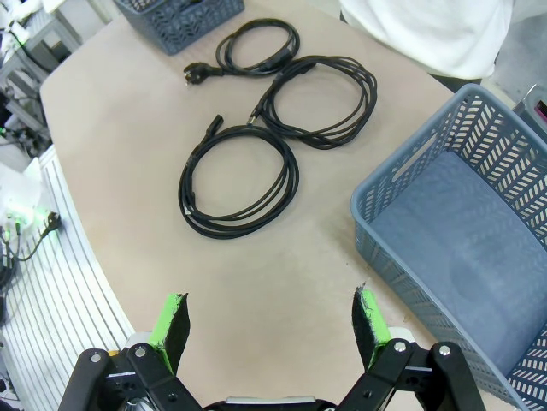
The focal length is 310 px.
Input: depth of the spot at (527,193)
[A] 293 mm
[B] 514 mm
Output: A
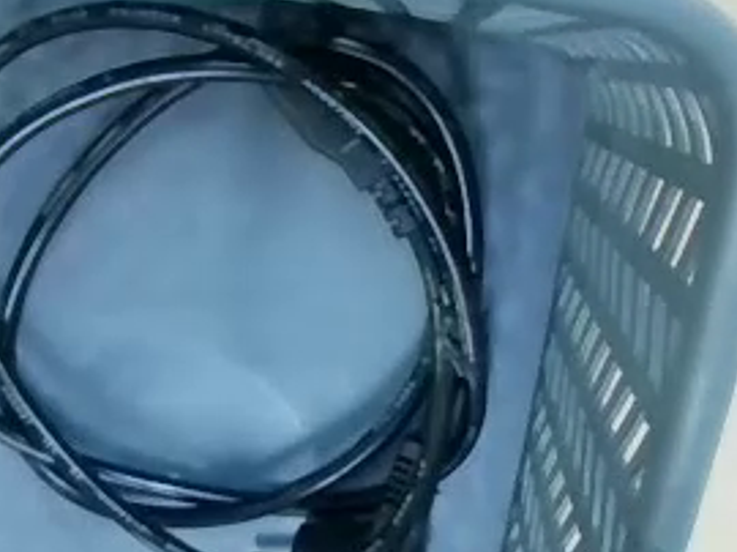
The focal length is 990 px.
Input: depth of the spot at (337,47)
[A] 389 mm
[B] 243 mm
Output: B
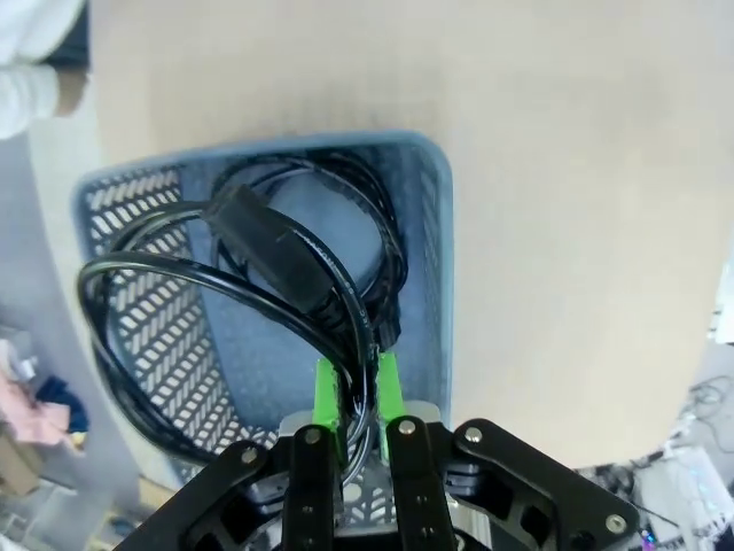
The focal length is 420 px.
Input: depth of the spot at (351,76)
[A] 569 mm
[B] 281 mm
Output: B
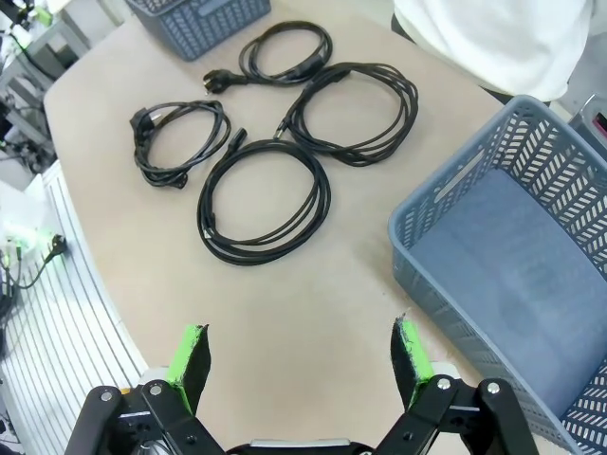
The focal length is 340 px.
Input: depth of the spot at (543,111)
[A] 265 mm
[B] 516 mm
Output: A
